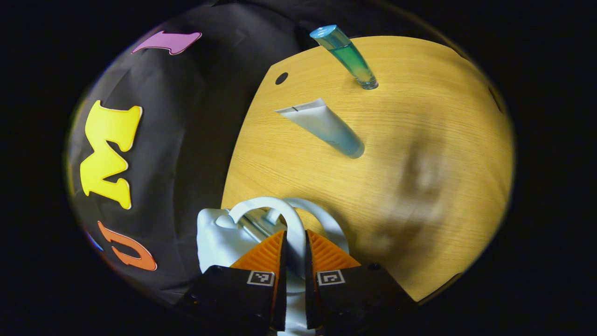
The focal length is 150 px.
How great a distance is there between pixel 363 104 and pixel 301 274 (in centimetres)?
27.4

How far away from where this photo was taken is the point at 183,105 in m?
0.309

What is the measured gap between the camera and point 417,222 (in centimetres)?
13.2

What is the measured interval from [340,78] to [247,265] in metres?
0.362

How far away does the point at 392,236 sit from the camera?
148mm

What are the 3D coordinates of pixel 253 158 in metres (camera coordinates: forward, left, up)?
(0.377, 0.115, 0.036)

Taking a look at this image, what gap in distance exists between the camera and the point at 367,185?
0.188 metres

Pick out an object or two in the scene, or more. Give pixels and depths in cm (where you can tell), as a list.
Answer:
- clear blue-green bottle (347,56)
- suitcase (219,233): 13.4 cm
- counter (419,140): 14.7 cm

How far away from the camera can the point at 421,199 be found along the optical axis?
13.6 cm

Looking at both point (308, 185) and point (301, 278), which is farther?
point (308, 185)

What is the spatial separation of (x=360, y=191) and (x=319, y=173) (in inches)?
2.97

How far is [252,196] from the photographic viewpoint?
34.9cm

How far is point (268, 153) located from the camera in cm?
34.1

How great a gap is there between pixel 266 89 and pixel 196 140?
29.5cm

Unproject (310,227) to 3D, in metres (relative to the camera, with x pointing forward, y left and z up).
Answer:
(0.225, -0.022, -0.105)

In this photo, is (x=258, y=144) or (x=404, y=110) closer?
(x=404, y=110)

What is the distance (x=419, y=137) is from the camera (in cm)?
14.7

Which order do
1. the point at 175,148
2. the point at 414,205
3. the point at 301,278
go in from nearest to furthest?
1. the point at 301,278
2. the point at 414,205
3. the point at 175,148
